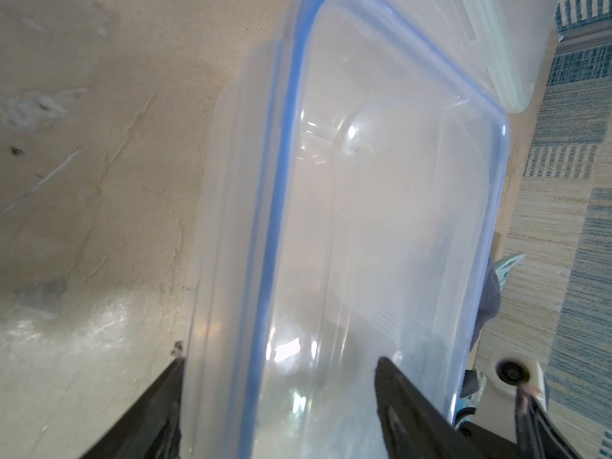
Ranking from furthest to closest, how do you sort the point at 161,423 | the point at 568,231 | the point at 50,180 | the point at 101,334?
1. the point at 568,231
2. the point at 101,334
3. the point at 50,180
4. the point at 161,423

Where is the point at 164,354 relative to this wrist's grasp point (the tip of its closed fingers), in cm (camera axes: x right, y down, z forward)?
(-6.9, 1.5, 3.8)

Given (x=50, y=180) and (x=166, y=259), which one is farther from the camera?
(x=166, y=259)

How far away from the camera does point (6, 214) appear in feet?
0.284

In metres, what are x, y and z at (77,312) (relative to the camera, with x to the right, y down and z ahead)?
(-0.101, 0.034, 0.106)

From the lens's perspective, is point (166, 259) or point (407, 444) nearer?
point (407, 444)

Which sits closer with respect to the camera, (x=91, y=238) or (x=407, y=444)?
(x=407, y=444)

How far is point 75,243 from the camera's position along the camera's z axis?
101 mm

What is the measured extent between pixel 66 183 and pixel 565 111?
0.850m

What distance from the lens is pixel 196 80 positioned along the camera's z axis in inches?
4.77

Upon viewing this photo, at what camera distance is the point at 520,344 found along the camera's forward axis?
1.981 feet

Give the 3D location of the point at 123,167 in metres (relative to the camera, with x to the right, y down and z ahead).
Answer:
(-0.082, -0.026, 0.108)

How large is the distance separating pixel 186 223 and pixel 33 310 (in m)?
0.068

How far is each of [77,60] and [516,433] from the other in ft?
1.169

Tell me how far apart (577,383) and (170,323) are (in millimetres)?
760

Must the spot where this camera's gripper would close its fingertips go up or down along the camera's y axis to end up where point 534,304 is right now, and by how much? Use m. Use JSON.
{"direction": "down", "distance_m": 0.101}

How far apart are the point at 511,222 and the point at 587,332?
229 millimetres

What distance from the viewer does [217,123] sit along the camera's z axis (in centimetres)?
13.1

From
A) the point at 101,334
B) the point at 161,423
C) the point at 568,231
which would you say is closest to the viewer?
the point at 161,423

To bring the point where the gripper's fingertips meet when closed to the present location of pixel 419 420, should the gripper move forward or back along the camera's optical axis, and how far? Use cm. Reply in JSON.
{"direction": "back", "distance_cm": 2.5}

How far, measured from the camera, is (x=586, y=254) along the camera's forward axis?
55.3cm

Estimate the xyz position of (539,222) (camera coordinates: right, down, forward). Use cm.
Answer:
(50.5, -1.5, 60.2)

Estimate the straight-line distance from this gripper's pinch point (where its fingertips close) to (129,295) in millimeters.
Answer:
82

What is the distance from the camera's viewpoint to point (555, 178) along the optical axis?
23.36 inches

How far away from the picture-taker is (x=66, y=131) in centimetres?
9.3

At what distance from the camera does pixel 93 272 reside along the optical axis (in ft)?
0.351

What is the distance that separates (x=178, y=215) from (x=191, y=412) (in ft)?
0.270
